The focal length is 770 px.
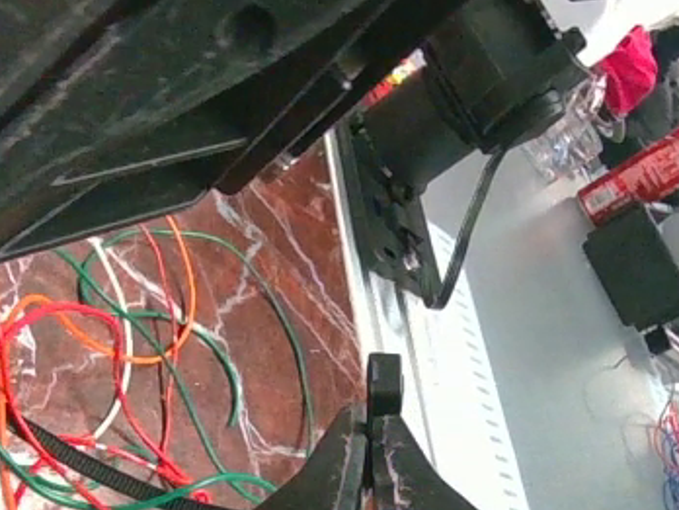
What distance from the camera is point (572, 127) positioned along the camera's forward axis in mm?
812

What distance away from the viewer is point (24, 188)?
0.400 feet

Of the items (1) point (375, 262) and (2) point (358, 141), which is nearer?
(1) point (375, 262)

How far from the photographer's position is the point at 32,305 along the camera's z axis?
0.844 ft

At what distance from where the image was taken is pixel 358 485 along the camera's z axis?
4.04 inches

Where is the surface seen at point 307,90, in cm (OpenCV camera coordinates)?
(-0.6, -3.2, 15.7)

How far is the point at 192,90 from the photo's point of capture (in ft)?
0.40

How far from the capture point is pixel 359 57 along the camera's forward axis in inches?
6.23

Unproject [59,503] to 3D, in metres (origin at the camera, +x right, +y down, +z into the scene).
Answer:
(-0.084, 0.075, 0.226)

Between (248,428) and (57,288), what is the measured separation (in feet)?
0.30

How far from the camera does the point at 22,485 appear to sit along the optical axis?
22.0 centimetres

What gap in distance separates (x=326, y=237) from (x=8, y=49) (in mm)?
309

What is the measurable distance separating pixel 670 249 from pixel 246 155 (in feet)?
2.21

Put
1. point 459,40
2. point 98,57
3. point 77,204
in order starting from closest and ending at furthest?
point 98,57
point 77,204
point 459,40

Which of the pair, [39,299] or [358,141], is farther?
[358,141]

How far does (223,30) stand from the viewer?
121 millimetres

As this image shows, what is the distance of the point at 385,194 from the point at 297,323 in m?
0.14

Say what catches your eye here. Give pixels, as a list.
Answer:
- black zip tie [383,378]
